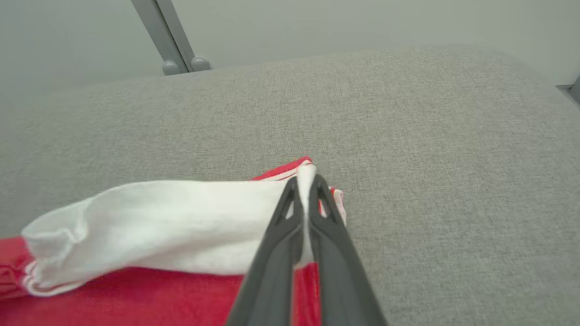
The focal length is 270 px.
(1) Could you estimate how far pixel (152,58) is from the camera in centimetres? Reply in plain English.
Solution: The range from the camera to pixel (152,58) is 61.6 cm.
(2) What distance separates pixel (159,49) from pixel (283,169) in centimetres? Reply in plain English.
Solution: The actual distance between pixel (159,49) and pixel (283,169) is close to 56.2 cm.
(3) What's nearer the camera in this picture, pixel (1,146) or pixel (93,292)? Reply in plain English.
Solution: Pixel (1,146) and pixel (93,292) differ in depth, and the closer of them is pixel (93,292).
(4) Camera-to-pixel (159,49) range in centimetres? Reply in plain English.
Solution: Pixel (159,49) sits 60.5 cm from the camera.
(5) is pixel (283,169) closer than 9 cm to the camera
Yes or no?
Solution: no
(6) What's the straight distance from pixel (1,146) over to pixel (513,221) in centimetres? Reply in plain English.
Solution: The real-world distance between pixel (1,146) and pixel (513,221) is approximately 45.3 cm.
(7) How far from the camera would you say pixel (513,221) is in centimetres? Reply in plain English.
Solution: Along the camera's viewing axis, pixel (513,221) is 16.7 cm out.
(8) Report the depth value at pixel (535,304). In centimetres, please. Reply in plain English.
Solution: From the look of it, pixel (535,304) is 13.8 cm from the camera.
